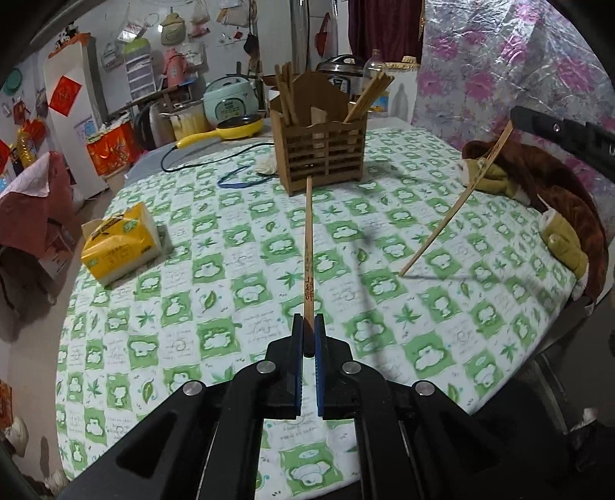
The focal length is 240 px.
Operator: Depth of the yellow tissue pack @ (x=121, y=244) from the viewer?
[A] 40.3 cm [B] 24.6 cm
Robot: B
Operator: What's the distance to the green-checked tablecloth @ (x=231, y=308) from the camera position?
[A] 11.8 cm [B] 24.2 cm
Robot: B
Operator: The spot at pixel (x=317, y=291) or the slatted wooden utensil holder @ (x=322, y=144): which one is farther away from the camera?
[A] the spot at pixel (x=317, y=291) [B] the slatted wooden utensil holder @ (x=322, y=144)
Robot: B
Operator: Tell me the distance from the viewpoint to the spot at pixel (x=351, y=240).
[A] 30.6 cm [B] 4.0 cm [C] 7.9 cm [D] 15.6 cm
Robot: A
